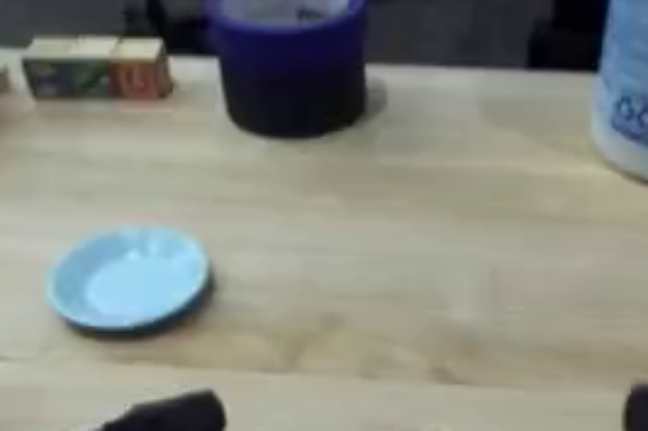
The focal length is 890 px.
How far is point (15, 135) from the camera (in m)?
0.57
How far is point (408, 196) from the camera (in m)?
0.52
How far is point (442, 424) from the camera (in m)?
0.39
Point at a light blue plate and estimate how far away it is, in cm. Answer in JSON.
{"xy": [132, 278], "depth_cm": 45.7}
